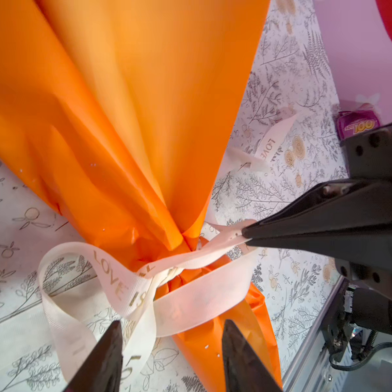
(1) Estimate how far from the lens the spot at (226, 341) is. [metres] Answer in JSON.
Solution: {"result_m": 0.085}
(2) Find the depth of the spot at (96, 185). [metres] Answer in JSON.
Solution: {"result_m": 0.122}
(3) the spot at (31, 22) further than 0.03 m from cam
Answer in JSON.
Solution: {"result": true}
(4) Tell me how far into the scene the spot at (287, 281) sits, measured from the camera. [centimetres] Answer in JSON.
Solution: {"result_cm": 32.9}
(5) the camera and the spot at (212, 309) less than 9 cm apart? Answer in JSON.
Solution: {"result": false}
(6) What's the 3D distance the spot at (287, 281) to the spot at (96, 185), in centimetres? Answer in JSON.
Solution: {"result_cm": 30.5}
